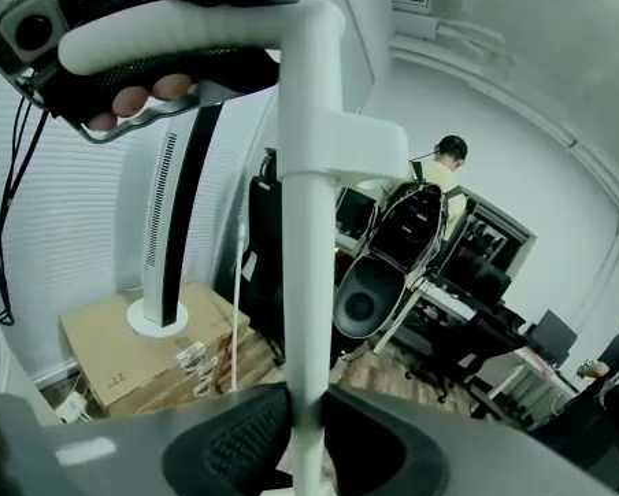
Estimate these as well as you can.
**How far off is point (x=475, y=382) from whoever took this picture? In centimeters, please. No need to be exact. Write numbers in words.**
one hundred seventy-seven centimetres

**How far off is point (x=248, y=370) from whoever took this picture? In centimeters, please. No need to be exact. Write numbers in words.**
one hundred eight centimetres

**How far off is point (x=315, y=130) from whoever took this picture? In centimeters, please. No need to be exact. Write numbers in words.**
eight centimetres

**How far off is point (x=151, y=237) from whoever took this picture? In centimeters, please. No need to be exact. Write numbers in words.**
sixty centimetres

